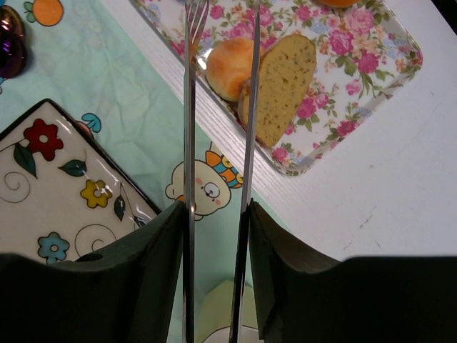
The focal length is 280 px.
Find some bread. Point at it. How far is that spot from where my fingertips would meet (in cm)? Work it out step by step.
Where the fingertips would meet: at (216, 206), depth ~ 14.9 cm
Bread: at (288, 64), depth ~ 27.7 cm
Ahead = object depth - fingertip depth = 27.7 - 14.9 = 12.8 cm
Right of the fingertips ~ 6.5 cm
Down from the fingertips ~ -12.7 cm
Total distance = sqrt(ahead**2 + right**2 + down**2) = sqrt(12.8**2 + 6.5**2 + (-12.7)**2) = 19.2 cm
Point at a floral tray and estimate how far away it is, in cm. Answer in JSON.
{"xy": [368, 56], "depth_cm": 32.5}
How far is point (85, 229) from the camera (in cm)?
31.3
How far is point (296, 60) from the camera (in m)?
0.28
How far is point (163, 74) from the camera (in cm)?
31.6
